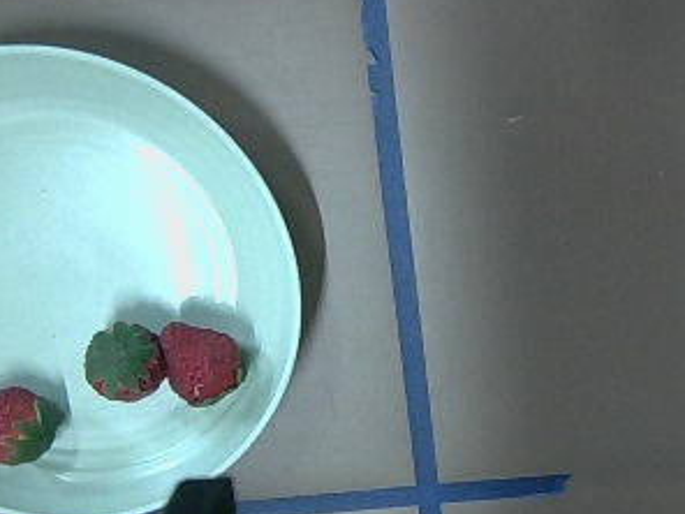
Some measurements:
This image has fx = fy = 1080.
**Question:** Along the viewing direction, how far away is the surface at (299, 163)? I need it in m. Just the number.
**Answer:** 0.439

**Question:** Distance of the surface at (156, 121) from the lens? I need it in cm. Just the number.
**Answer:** 42.5

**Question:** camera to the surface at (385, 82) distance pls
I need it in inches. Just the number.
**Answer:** 16.7

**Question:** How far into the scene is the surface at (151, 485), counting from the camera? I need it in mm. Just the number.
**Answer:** 470

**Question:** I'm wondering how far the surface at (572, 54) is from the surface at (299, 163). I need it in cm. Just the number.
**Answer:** 11.7

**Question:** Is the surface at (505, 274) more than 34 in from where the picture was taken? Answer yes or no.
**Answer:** No.

